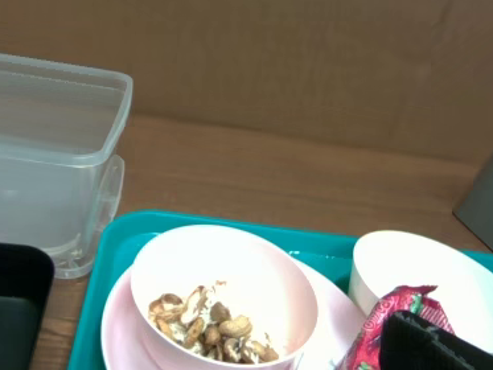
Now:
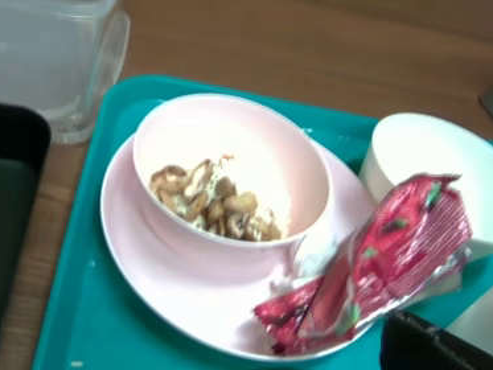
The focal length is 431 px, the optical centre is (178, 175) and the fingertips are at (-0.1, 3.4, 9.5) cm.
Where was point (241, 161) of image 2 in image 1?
[233, 286]
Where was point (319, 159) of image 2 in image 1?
[305, 278]
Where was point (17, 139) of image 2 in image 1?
[22, 277]
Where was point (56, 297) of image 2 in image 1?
out of view
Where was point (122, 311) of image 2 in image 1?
out of view
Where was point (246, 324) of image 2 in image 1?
out of view
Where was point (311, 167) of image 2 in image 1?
[298, 286]
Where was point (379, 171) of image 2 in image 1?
[365, 286]
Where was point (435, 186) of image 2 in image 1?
[416, 298]
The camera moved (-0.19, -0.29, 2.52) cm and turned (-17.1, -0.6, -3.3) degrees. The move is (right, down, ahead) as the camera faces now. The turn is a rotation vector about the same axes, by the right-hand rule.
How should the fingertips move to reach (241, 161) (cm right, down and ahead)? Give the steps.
Same point in image 1: (233, 286)
Lens distortion: small
With the camera's turn undone = (233, 286) rotated by (17.1, 0.6, 3.3) degrees = (233, 158)
Shift in x = 233 - 241 = -8 px, too small to triangulate
Estimated depth: about 30.4 cm
Right of the camera = (x - centre x) * depth / focal length = (241 - 178) * 30.4 / 431 = 4.4 cm
Down from the camera = (y - centre y) * depth / focal length = (161 - 175) * 30.4 / 431 = -1.0 cm
Offset = (right, down, depth) - fingertips = (4.4, -1.0, 30.4) - (-0.1, 3.4, 9.5) = (4.5, -4.4, 20.9) cm
Between the fingers? no
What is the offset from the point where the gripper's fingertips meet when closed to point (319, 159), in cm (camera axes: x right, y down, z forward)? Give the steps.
Same point in image 1: (305, 278)
Lens distortion: small
With the camera's turn undone = (305, 278) rotated by (17.1, 0.6, 3.3) degrees = (304, 155)
Shift in x = 304 - 319 = -15 px
Pixels from centre = 304 - 178 = 126 px
Depth = (focal length * move right - pixels from centre * move ahead) / shift = (431 * (-0.19) - 126 * 2.52) / (-15) = (-81.89 - 317.52) / (-15) = -399.41 / (-15) = 26.6 cm
Right of the camera = (x - centre x) * depth / focal length = (319 - 178) * 26.6 / 431 = 8.7 cm
Down from the camera = (y - centre y) * depth / focal length = (159 - 175) * 26.6 / 431 = -1.0 cm
Offset = (right, down, depth) - fingertips = (8.7, -1.0, 26.6) - (-0.1, 3.4, 9.5) = (8.8, -4.4, 17.1) cm
Between the fingers? no
